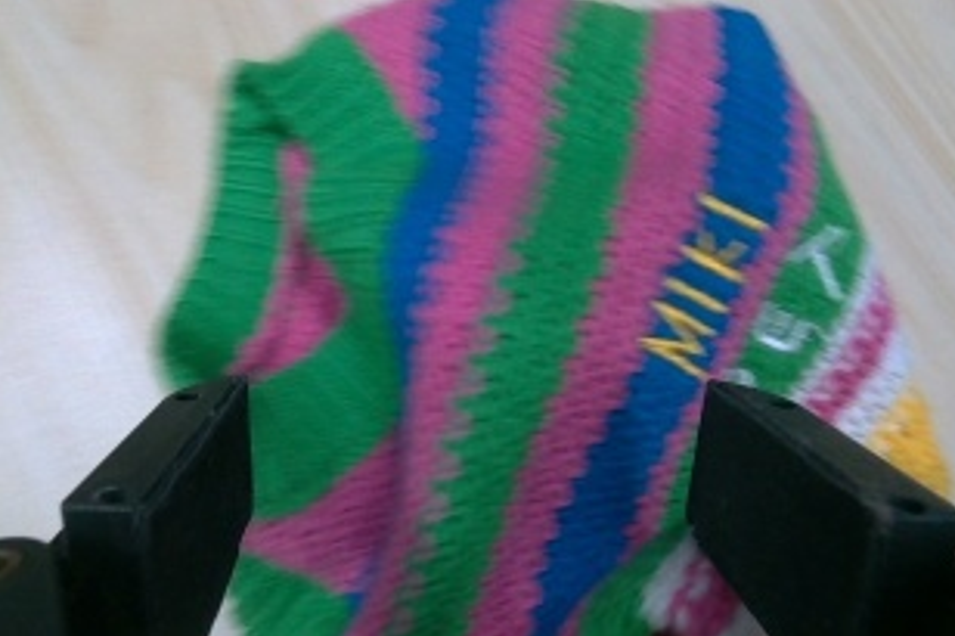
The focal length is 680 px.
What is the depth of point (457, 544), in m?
0.118
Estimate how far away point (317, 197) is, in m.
0.132
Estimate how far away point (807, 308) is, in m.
0.121
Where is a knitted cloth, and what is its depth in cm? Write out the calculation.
Position in the image: (534, 234)
Endpoints: (168, 365), (906, 370)
Size in the image = √((906 - 168)² + (370 - 365)²) = 738 px
Real size ≈ 14.4 cm
Distance from the camera = focal length × real size / size in the image = 680 × 14.4 / 738 = 13.3 cm
